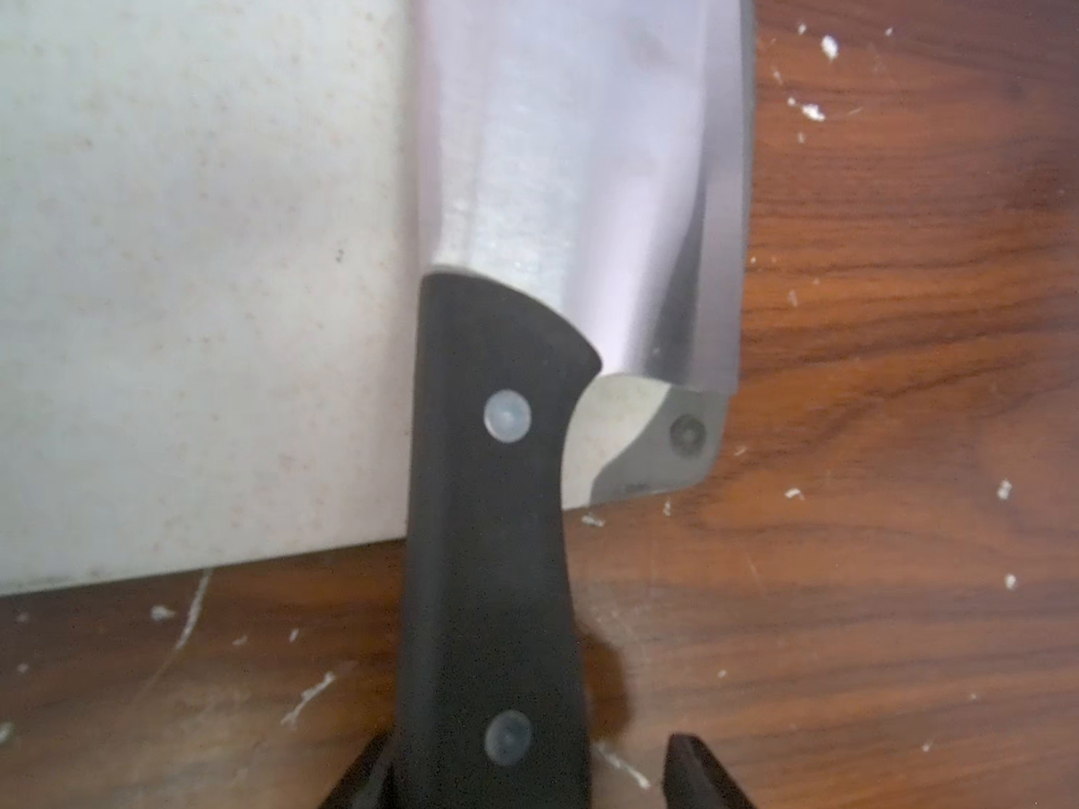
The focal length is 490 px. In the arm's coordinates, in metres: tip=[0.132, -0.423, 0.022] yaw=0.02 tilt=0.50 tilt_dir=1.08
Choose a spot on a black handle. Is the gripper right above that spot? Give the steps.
Black handle: pixel (493, 713)
Going straight down, the gripper lands at: (525, 716)
Offset right in the picture ≈ -0.012 m
Offset up in the picture ≈ 0.014 m
Picture right, in the arm's axes = (cos(yaw), sin(yaw)) = (cos(0.02), sin(0.02)) = (1.000, 0.020)
Picture up, in the arm's axes = (-sin(yaw), cos(yaw)) = (-0.020, 1.000)
Move = offset right × picture right + offset up × picture up = -0.012 × (1.000, 0.020) + 0.014 × (-0.020, 1.000) = (-0.012, 0.014) m
New position = tip + move = (0.132, -0.423) + (-0.012, 0.014) = (0.120, -0.409) m
Distance to move = √((-0.012)² + 0.014²) = 0.018 m
Lined up (within 0.02 m)? 0.018 < 0.02, so yes
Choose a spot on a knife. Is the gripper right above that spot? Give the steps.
Knife: pixel (585, 100)
Going straight down, the gripper lands at: (525, 716)
Offset right in the picture ≈ 0.008 m
Offset up in the picture ≈ 0.112 m
Picture right, in the arm's axes = (cos(yaw), sin(yaw)) = (cos(0.02), sin(0.02)) = (1.000, 0.020)
Picture up, in the arm's axes = (-sin(yaw), cos(yaw)) = (-0.020, 1.000)
Move = offset right × picture right + offset up × picture up = 0.008 × (1.000, 0.020) + 0.112 × (-0.020, 1.000) = (0.006, 0.112) m
New position = tip + move = (0.132, -0.423) + (0.006, 0.112) = (0.138, -0.311) m
Distance to move = √(0.006² + 0.112²) = 0.112 m
Lined up (within 0.02 m)? 0.112 ≥ 0.02, so no
